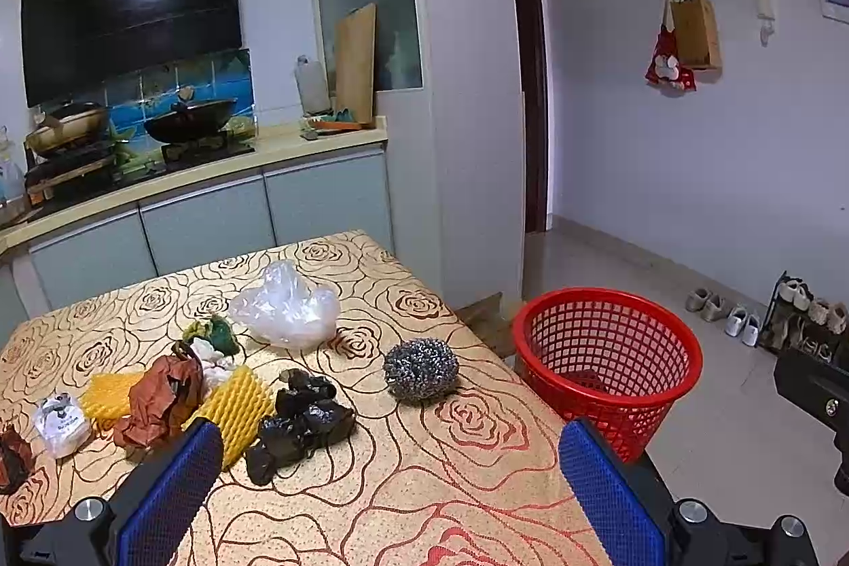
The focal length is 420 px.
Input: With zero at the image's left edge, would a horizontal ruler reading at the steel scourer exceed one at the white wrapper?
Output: yes
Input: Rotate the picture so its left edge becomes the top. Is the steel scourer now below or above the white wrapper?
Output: below
